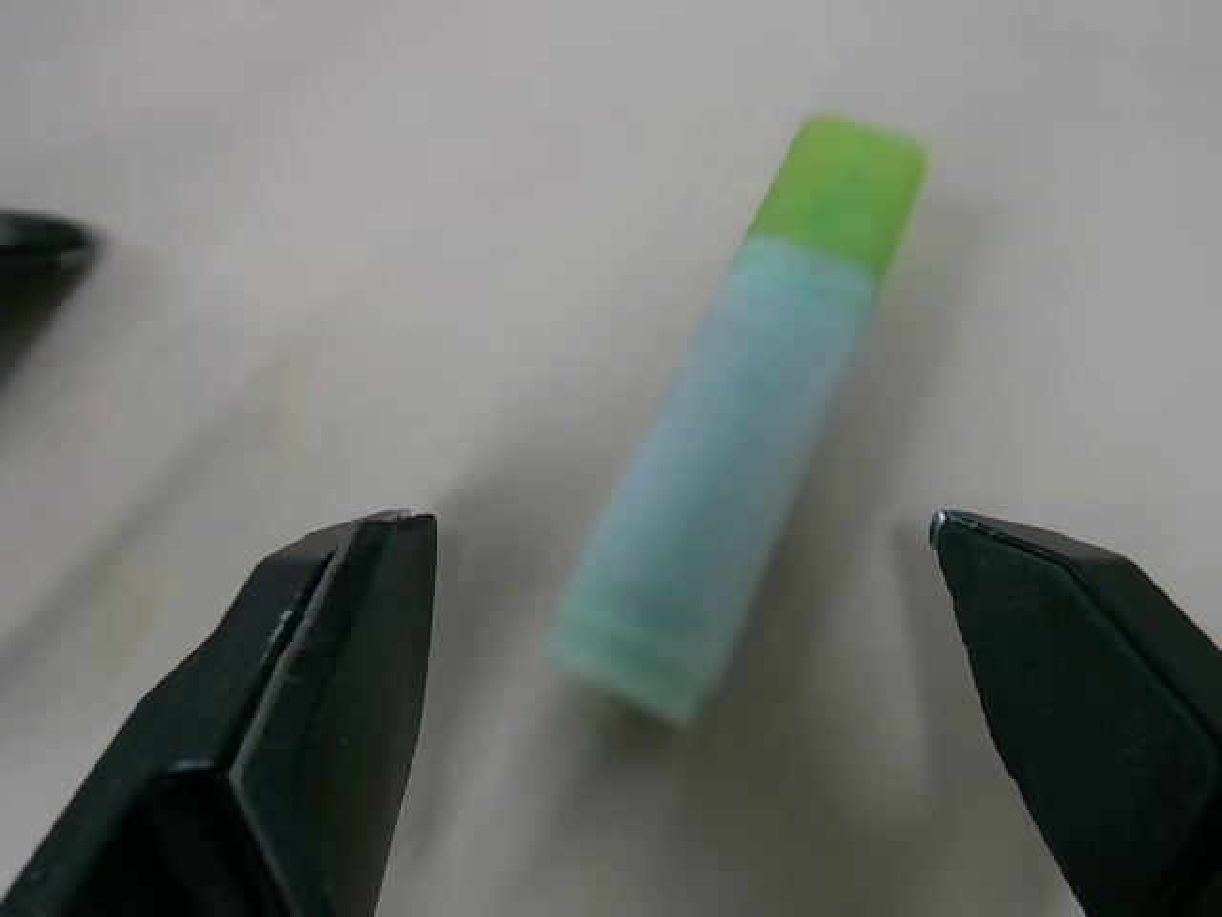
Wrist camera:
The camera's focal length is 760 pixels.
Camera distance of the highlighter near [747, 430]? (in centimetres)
It's about 10.8 cm away.
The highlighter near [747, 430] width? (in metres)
Around 0.023 m, I'd say.
